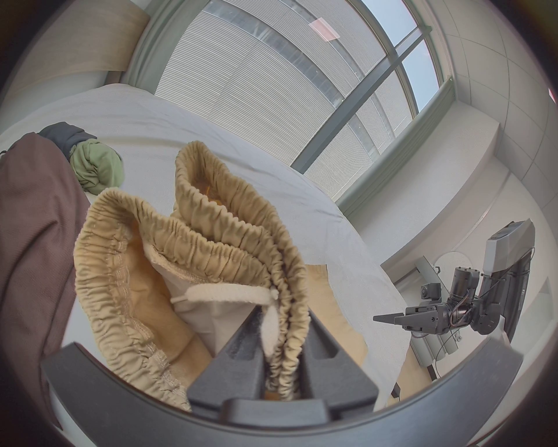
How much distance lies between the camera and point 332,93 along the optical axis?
1.023 meters

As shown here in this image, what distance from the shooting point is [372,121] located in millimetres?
1193

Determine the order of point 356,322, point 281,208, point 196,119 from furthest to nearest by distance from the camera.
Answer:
point 196,119 > point 281,208 > point 356,322

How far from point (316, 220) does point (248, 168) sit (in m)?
0.369

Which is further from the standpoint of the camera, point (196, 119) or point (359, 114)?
point (359, 114)

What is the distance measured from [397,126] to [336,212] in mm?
1408

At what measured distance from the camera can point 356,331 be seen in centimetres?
29.5

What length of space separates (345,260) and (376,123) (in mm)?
1542

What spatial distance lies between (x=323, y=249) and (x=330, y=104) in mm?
1334

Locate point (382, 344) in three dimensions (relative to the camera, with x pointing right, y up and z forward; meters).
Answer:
(0.301, -0.356, 0.313)

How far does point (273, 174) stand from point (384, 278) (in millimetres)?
882

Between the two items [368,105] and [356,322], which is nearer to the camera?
[356,322]

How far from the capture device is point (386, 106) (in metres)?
1.096

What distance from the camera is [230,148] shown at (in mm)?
646

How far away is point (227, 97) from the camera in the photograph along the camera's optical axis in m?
0.851

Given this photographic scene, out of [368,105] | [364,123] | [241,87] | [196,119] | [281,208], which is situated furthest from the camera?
[364,123]

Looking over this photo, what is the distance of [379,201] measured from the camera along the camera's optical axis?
1748 mm

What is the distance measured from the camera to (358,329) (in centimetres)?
30.8

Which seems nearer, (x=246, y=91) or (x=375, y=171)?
(x=246, y=91)

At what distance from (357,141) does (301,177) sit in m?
0.780

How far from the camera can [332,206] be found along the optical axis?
3.926 feet

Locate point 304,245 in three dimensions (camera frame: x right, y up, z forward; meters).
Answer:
(0.074, -0.063, 0.440)

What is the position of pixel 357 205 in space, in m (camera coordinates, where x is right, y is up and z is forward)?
(1.009, 0.239, 1.825)
